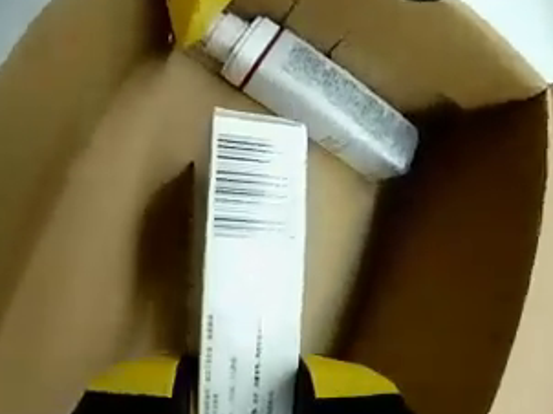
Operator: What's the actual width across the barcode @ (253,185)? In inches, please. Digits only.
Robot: 0.8
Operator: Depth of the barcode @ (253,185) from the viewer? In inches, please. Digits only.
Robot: 4.1
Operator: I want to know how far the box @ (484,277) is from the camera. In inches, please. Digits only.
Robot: 4.4
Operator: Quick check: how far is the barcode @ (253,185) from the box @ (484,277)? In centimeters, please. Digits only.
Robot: 9.0
